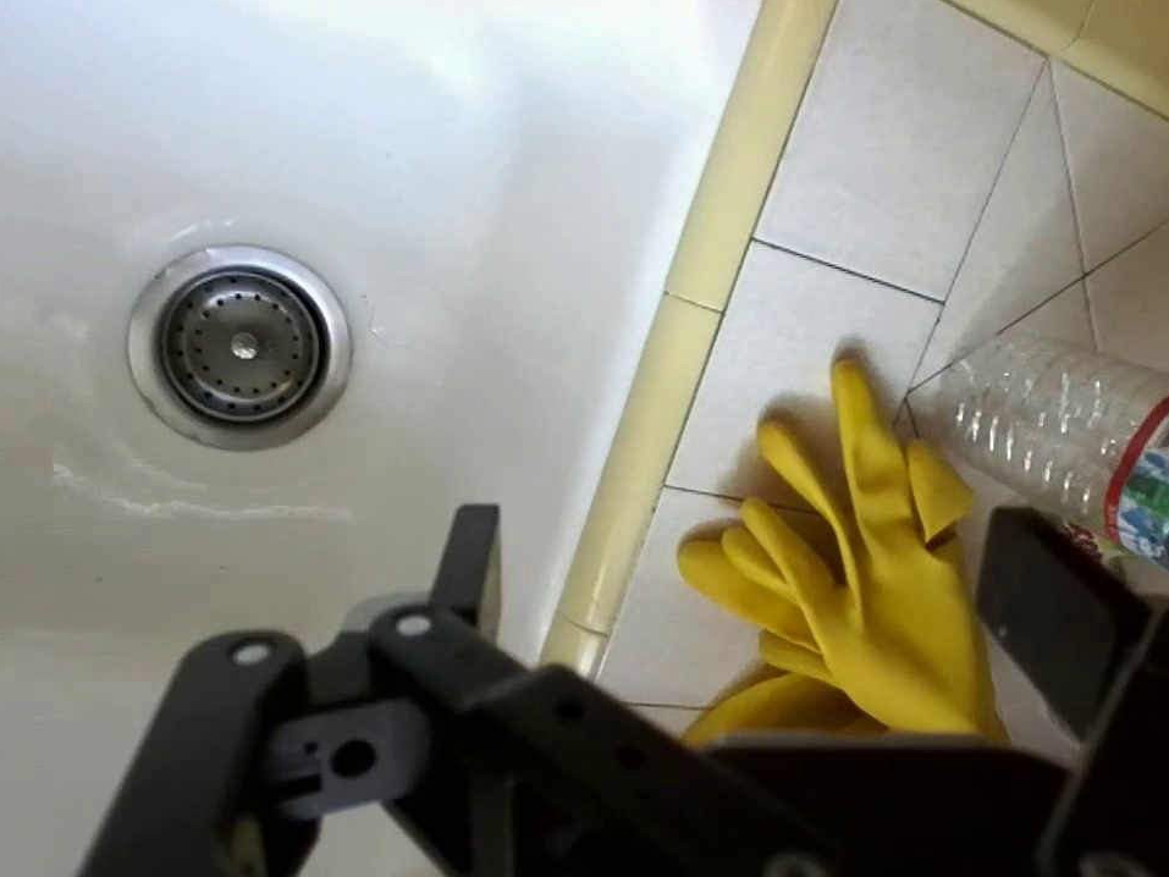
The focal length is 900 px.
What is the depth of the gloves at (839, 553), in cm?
39.7
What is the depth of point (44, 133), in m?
0.41
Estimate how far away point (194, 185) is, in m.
0.44
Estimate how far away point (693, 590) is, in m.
0.41
